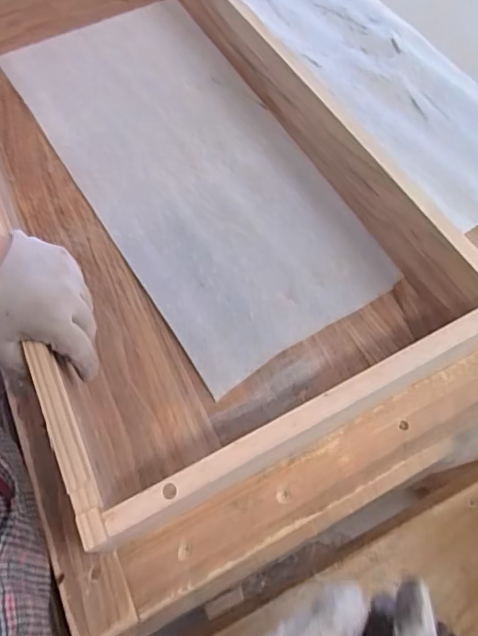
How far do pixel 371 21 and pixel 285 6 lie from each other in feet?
0.449

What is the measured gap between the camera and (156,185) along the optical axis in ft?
1.878

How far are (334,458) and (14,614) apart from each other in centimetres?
25.5

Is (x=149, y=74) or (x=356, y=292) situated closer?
(x=356, y=292)

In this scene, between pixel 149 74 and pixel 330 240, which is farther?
pixel 149 74

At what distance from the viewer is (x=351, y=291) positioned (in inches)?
20.85

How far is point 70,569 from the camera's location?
1.361 feet

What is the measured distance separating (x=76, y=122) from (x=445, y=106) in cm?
48.4

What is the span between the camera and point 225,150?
583 millimetres

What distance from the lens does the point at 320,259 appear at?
1.771ft

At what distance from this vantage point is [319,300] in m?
0.524

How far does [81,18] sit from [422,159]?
21.57 inches

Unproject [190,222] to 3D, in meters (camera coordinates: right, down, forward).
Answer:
(-0.056, -0.112, 0.554)

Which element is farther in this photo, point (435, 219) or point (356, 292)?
point (356, 292)

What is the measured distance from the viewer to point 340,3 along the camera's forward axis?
715mm

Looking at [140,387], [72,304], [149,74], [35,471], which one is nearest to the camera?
[72,304]

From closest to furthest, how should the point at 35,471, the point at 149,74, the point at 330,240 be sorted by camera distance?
1. the point at 35,471
2. the point at 330,240
3. the point at 149,74

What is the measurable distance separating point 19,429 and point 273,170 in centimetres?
38.3

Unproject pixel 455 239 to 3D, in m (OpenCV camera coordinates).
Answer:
(0.185, -0.073, 0.443)

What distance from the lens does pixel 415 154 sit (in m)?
0.598

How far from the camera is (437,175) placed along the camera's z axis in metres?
0.591

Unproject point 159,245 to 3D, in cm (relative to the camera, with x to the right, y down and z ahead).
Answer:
(-8.8, -8.4, 54.4)

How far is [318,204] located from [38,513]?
1.335ft
